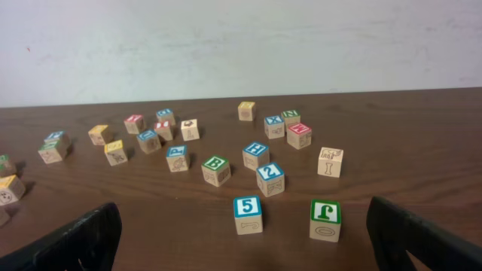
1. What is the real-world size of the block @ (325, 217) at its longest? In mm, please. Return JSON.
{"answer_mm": 41}
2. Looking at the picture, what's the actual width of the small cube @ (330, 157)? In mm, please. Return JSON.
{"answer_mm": 28}
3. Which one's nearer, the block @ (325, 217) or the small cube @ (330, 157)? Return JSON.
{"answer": "block"}
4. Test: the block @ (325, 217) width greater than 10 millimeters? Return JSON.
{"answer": true}
